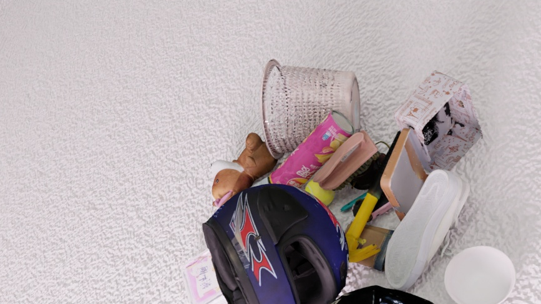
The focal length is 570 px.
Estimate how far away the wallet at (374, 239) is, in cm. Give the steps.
Edges: (378, 227), (368, 267)
Physical span parallel to the image plane ≈ 8.4 cm
Apparent span = √((378 − 368)² + (267 − 227)²) = 41 px
Distance from the camera = focal length × physical span ÷ apparent span = 570 × 8.4 ÷ 41 = 116.8 cm
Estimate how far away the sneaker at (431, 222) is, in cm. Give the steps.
Edges: (457, 175), (389, 285)
Physical span parallel to the image plane ≈ 24.4 cm
Apparent span = √((457 − 389)² + (285 − 175)²) = 129 px
Distance from the camera = focal length × physical span ÷ apparent span = 570 × 24.4 ÷ 129 = 107.8 cm
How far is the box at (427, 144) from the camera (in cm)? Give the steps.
Edges: (474, 108), (373, 215)
Physical span parallel to the image plane ≈ 28.7 cm
Apparent span = √((474 − 373)² + (215 − 108)²) = 147 px
Distance from the camera = focal length × physical span ÷ apparent span = 570 × 28.7 ÷ 147 = 111.3 cm
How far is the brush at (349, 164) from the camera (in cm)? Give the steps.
Edges: (371, 139), (322, 188)
Physical span parallel to the image plane ≈ 14.4 cm
Apparent span = √((371 − 322)² + (188 − 139)²) = 69 px
Distance from the camera = focal length × physical span ÷ apparent span = 570 × 14.4 ÷ 69 = 119.0 cm
